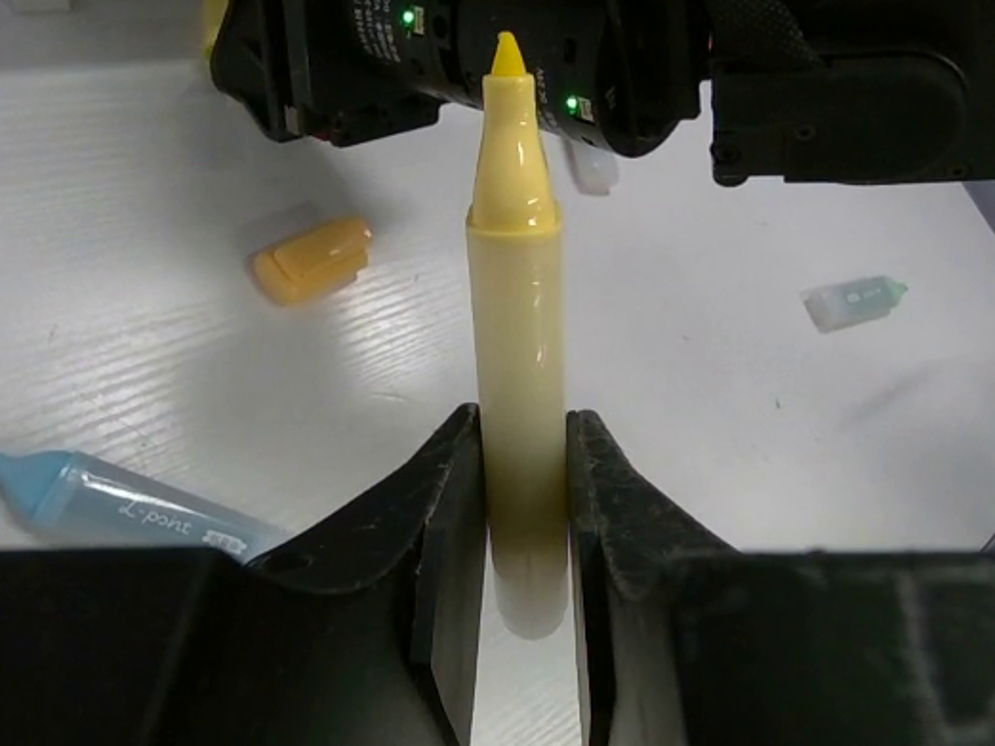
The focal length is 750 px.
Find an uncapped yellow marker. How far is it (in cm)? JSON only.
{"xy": [517, 331], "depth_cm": 10.9}
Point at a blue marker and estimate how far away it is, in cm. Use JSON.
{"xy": [117, 493], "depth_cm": 22.5}
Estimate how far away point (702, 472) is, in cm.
36.2
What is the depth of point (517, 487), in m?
0.120
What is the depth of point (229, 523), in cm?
23.9
